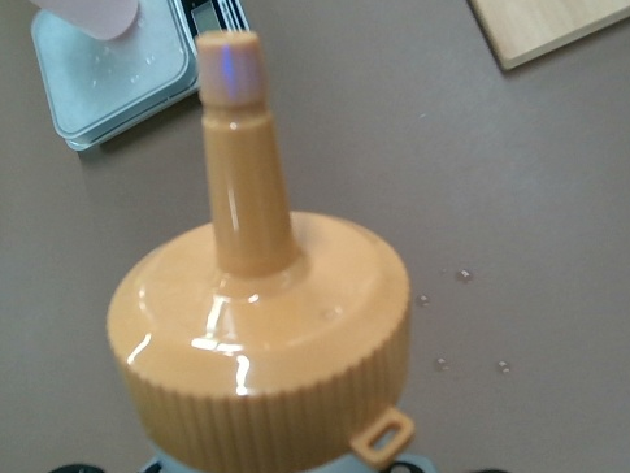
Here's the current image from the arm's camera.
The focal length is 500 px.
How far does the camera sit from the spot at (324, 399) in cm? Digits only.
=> 7
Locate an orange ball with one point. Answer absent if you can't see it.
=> absent
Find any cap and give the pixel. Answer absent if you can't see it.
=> (261, 351)
